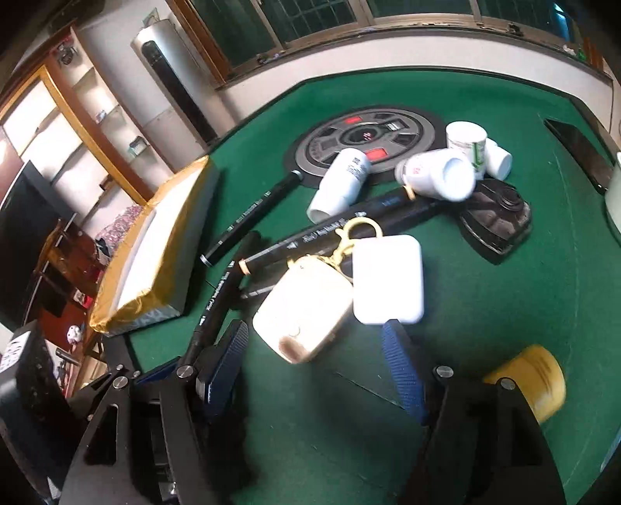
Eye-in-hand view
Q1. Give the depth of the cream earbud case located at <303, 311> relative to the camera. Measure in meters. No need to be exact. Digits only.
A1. 0.14

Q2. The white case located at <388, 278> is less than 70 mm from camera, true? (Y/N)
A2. N

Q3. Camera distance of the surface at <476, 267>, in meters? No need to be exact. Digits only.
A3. 0.13

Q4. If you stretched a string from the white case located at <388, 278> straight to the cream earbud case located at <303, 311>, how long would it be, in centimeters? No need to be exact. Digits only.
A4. 5

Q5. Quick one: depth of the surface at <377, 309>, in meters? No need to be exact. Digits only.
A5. 0.12

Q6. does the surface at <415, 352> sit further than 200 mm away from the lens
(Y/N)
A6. N

